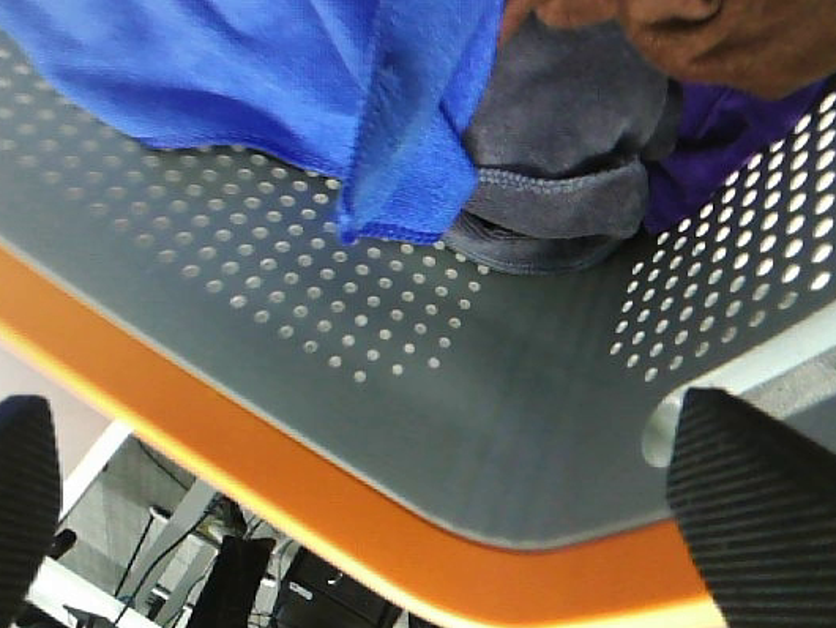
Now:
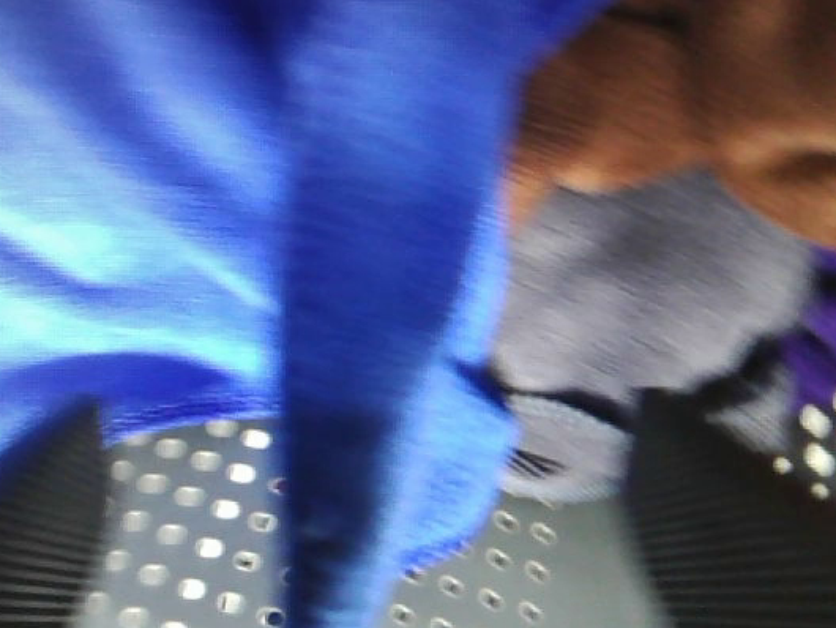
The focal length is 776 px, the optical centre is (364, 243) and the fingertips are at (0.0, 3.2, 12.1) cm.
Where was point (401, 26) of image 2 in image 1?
out of view
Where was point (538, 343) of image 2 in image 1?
[501, 129]
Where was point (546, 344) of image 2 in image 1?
[506, 130]
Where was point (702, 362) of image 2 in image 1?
[596, 144]
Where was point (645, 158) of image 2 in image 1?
[583, 6]
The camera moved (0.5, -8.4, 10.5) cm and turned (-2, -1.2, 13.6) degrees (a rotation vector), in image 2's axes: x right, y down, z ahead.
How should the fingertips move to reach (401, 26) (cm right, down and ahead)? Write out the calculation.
Same point in image 1: out of view, so can't triangulate
Estimated depth: about 11.3 cm
Right of the camera = (x - centre x) * depth / focal length = (401 - 364) * 11.3 / 776 = 0.5 cm
Down from the camera = (y - centre y) * depth / focal length = (26 - 243) * 11.3 / 776 = -3.2 cm
Offset = (right, down, depth) - fingertips = (0.5, -3.2, 11.3) - (0.0, 3.2, 12.1) = (0.5, -6.4, -0.8) cm
Between the fingers? no
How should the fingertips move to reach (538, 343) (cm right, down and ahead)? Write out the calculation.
Same point in image 1: (501, 129)
Lens distortion: small
With the camera's turn undone = (501, 129) rotated by (2, 1.2, -13.6) degrees = (484, 70)
Parallax in y = 70 - 343 = -273 px
Pixels from centre = 70 - 243 = -173 px
Depth = (focal length * move down - pixels from centre * move ahead) / parallax = (776 * (-8.4) - (-173) * 10.5) / (-273) = (-6518.4 - (-1816.5)) / (-273) = -4701.9 / (-273) = 17.2 cm
Right of the camera = (x - centre x) * depth / focal length = (538 - 364) * 17.2 / 776 = 3.9 cm
Down from the camera = (y - centre y) * depth / focal length = (343 - 243) * 17.2 / 776 = 2.2 cm
Offset = (right, down, depth) - fingertips = (3.9, 2.2, 17.2) - (0.0, 3.2, 12.1) = (3.9, -1.0, 5.1) cm
Between the fingers? no
